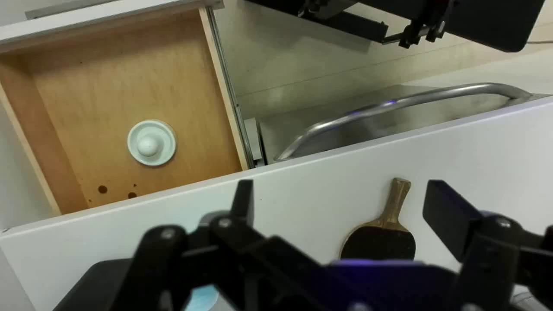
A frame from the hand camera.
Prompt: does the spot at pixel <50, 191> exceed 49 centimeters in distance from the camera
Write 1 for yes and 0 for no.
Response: 1

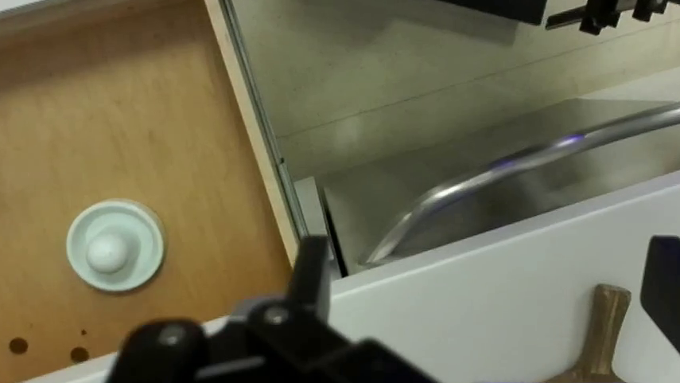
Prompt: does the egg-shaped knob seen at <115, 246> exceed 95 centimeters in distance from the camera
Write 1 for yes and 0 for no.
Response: 0

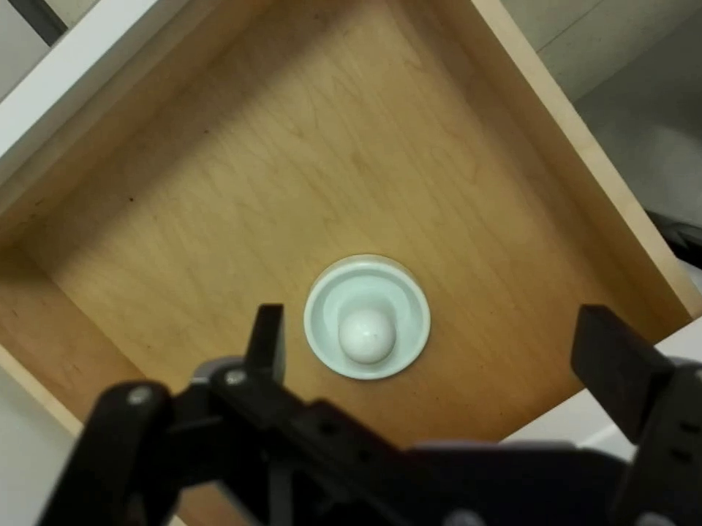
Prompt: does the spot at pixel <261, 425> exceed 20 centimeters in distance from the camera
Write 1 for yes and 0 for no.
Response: 0

